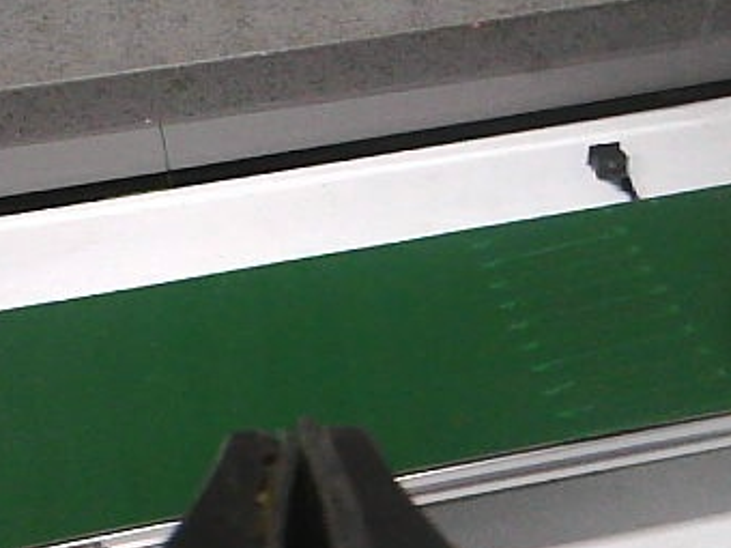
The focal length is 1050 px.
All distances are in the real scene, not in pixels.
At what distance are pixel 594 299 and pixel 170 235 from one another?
0.944 ft

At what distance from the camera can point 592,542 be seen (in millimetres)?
497

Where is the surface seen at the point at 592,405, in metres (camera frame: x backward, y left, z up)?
(-0.468, -0.098, -0.057)

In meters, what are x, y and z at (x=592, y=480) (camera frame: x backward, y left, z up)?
(-0.522, -0.109, -0.100)

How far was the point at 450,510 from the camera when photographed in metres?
0.51

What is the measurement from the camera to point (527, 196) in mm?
693

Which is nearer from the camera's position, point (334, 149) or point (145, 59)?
point (145, 59)

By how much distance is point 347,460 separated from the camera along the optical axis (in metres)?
0.11

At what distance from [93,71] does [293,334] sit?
0.25m

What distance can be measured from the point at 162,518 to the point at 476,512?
0.16 metres

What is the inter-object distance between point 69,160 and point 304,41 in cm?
17.6

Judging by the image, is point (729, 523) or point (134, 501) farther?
point (729, 523)

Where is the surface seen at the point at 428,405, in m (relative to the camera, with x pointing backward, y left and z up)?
(-0.471, -0.028, -0.058)

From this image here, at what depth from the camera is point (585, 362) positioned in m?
0.49

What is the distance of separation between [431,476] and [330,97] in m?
0.33

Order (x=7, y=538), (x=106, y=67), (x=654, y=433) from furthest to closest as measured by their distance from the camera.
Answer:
(x=106, y=67) > (x=654, y=433) > (x=7, y=538)

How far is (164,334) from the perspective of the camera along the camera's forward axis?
0.51 meters

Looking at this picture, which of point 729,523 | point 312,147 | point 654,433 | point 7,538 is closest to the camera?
point 7,538

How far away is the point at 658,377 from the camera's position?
1.571 feet

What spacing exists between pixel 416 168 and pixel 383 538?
0.64 metres

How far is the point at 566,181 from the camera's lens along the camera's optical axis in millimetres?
703

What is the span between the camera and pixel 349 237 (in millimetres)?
669

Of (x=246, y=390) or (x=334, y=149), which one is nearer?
(x=246, y=390)
